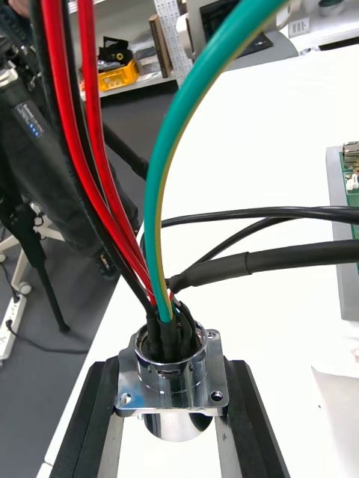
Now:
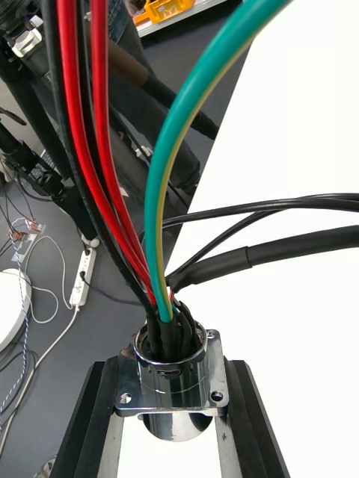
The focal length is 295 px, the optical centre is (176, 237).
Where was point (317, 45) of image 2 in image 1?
[239, 117]
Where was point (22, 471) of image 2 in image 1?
out of view
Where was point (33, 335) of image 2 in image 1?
out of view
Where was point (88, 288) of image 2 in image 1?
[14, 339]
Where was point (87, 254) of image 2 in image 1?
[16, 301]
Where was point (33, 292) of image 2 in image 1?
out of view
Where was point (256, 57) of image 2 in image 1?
[194, 121]
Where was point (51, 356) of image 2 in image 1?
out of view
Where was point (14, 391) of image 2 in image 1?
out of view
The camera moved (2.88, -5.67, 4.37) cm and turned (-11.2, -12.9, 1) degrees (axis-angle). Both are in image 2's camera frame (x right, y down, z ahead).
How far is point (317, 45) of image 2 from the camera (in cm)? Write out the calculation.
In image 1: (239, 117)
Lens distortion: too large to triangulate
Depth ≈ 46.6 cm
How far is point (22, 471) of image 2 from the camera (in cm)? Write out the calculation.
In image 1: out of view, so can't triangulate
Depth ≈ 97.6 cm
